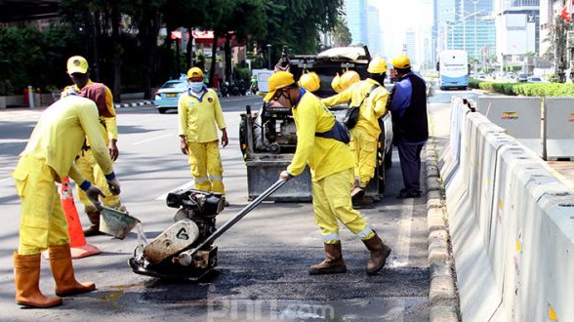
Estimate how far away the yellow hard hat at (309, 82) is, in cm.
906.2
